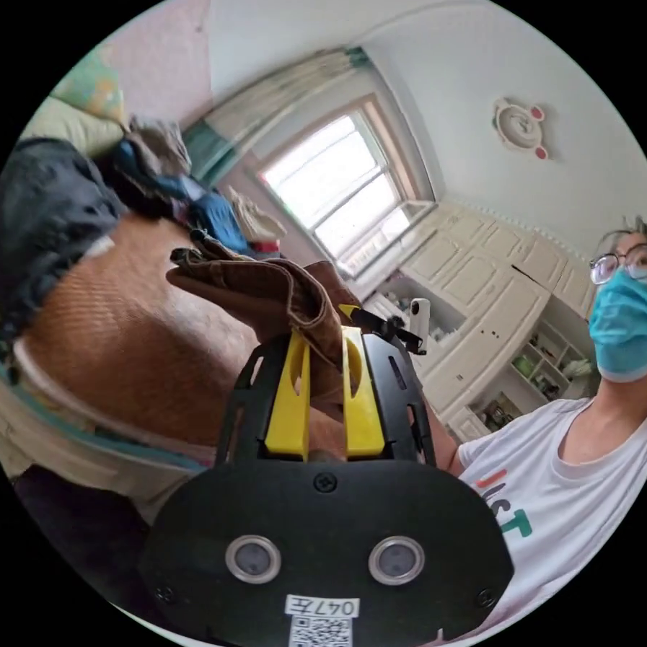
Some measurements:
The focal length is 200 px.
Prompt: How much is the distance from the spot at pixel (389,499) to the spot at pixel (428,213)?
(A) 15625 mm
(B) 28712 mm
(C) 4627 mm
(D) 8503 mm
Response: (C)

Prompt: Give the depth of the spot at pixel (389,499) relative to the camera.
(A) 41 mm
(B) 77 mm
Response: (A)

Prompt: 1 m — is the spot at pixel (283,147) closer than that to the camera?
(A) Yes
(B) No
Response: (B)

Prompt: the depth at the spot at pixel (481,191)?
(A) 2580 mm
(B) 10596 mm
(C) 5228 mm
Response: (A)

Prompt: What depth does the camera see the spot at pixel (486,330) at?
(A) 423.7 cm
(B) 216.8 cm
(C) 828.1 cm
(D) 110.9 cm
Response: (B)

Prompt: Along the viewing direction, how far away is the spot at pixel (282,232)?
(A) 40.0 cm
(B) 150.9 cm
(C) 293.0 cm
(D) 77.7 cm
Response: (B)

